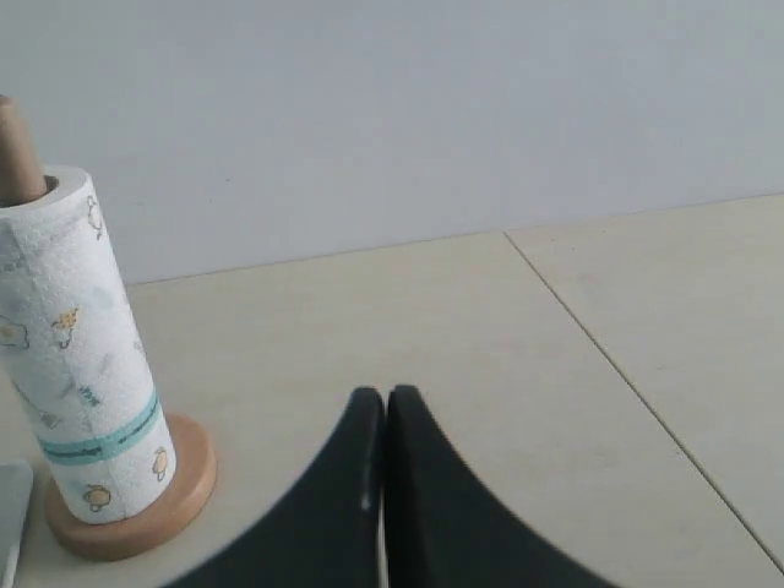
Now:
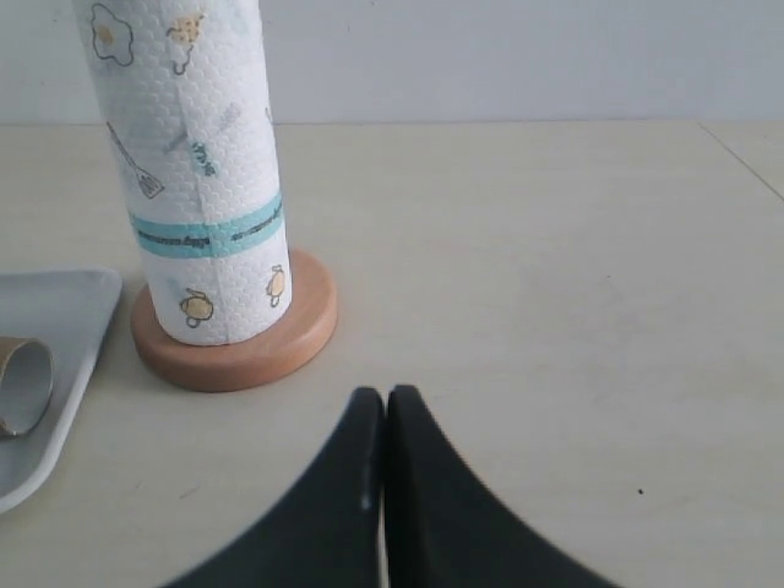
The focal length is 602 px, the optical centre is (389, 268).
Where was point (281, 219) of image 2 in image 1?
[158, 412]
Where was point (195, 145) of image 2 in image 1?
[82, 388]
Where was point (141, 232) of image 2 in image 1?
[47, 450]
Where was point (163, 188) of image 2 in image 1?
[60, 420]
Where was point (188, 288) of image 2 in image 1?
[88, 484]
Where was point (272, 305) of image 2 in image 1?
[159, 479]
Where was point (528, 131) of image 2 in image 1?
[371, 261]
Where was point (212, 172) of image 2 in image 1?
[97, 402]
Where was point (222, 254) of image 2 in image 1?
[112, 456]
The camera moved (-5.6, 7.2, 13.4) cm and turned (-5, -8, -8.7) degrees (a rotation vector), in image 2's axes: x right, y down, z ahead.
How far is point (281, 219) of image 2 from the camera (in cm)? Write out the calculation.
Same point in image 1: (158, 412)
Lens distortion: small
Corrected for the turn = (158, 412) rotated by (5, 8, 8.7) degrees = (238, 324)
Parallax in y = 324 - 219 = 105 px
Pixels from centre = 324 - 268 = 56 px
Depth = (focal length * move down - pixels from centre * move ahead) / parallax = (602 * 7.2 - 56 * 13.4) / 105 = (4334.4 - 750.4) / 105 = 3584 / 105 = 34.1 cm
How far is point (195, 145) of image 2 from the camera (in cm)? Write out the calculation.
Same point in image 1: (82, 388)
Lens distortion: small
Corrected for the turn = (82, 388) rotated by (5, 8, 8.7) degrees = (174, 291)
Parallax in y = 291 - 145 = 146 px
Pixels from centre = 291 - 268 = 23 px
Depth = (focal length * move down - pixels from centre * move ahead) / parallax = (602 * 7.2 - 23 * 13.4) / 146 = (4334.4 - 308.2) / 146 = 4026.2 / 146 = 27.6 cm
